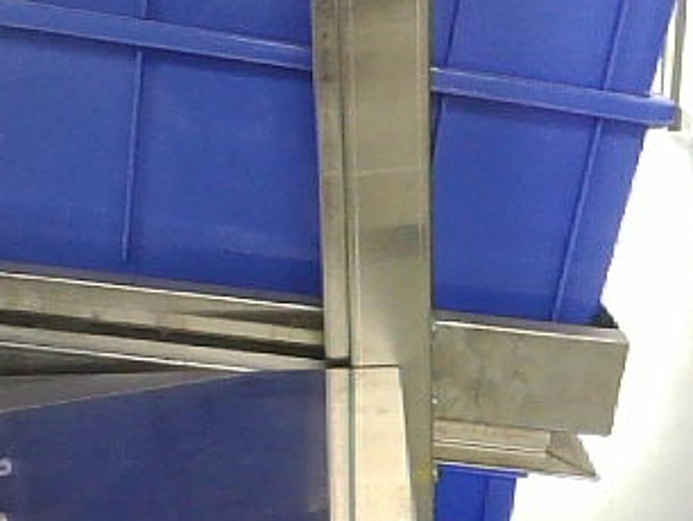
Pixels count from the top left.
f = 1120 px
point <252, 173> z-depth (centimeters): 73
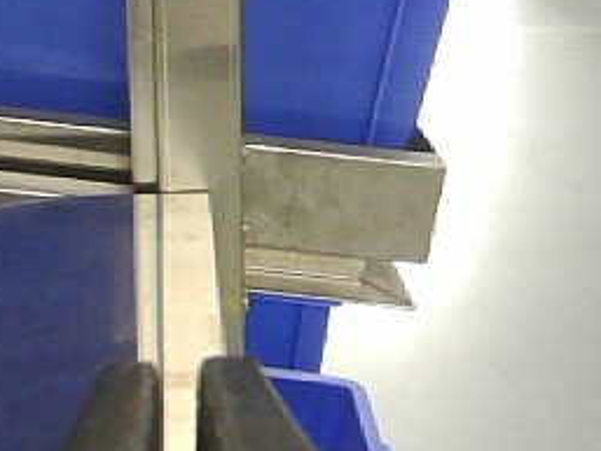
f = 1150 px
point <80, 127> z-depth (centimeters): 69
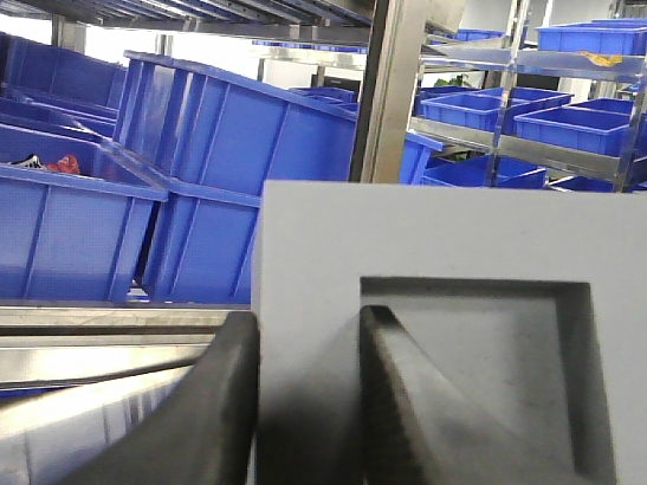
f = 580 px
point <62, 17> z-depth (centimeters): 223
